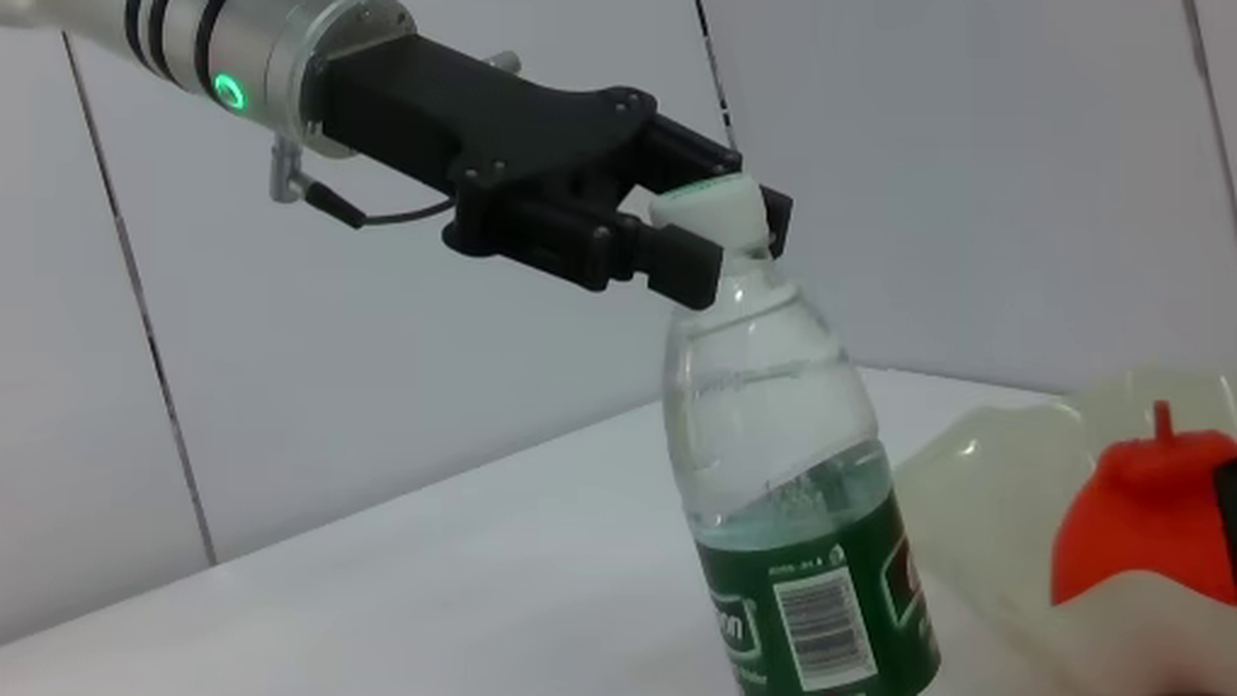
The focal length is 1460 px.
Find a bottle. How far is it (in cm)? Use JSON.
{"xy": [779, 459], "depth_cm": 40.7}
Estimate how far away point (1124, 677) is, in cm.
44.1
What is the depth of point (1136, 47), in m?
0.675
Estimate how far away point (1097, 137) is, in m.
0.710
